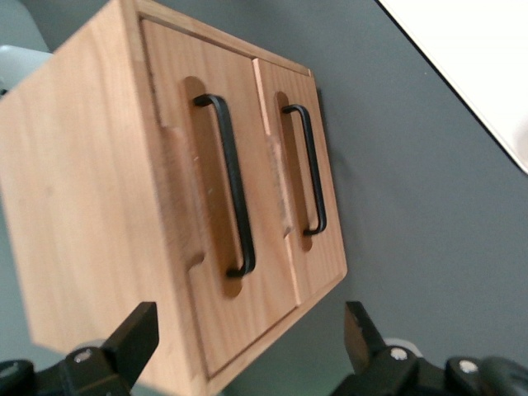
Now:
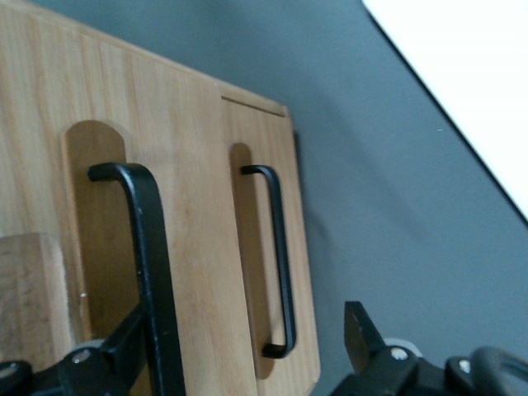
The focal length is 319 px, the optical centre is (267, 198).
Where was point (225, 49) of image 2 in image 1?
[260, 30]
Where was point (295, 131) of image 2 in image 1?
[318, 88]
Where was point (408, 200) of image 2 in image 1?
[405, 129]
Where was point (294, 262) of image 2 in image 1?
[322, 182]
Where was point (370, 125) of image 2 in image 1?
[374, 77]
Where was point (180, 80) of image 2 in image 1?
[242, 49]
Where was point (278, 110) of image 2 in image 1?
[304, 72]
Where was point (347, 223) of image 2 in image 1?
[361, 153]
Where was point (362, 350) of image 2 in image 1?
on the gripper
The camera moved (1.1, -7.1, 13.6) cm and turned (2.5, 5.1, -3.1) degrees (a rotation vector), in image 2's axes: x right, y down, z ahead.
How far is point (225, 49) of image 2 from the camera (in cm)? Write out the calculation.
Match in image 1: (260, 30)
Lens distortion: small
Corrected for the turn = (260, 30) rotated by (-2.5, -5.1, 3.1) degrees = (241, 46)
Parallax in x = 241 - 225 = 16 px
Pixels from centre = 241 - 267 = -26 px
Depth = (focal length * move right - pixels from centre * move ahead) / parallax = (319 * 1.1 - (-26) * 13.6) / 16 = (350.9 - (-353.6)) / 16 = 704.5 / 16 = 44.0 cm
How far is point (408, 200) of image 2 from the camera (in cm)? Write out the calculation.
Match in image 1: (405, 129)
Lens distortion: small
Corrected for the turn = (405, 129) rotated by (-2.5, -5.1, 3.1) degrees = (375, 152)
Parallax in y = 152 - 200 = -48 px
Pixels from centre = 152 - 198 = -46 px
Depth = (focal length * move down - pixels from centre * move ahead) / parallax = (319 * (-7.1) - (-46) * 13.6) / (-48) = (-2264.9 - (-625.6)) / (-48) = -1639.3 / (-48) = 34.2 cm
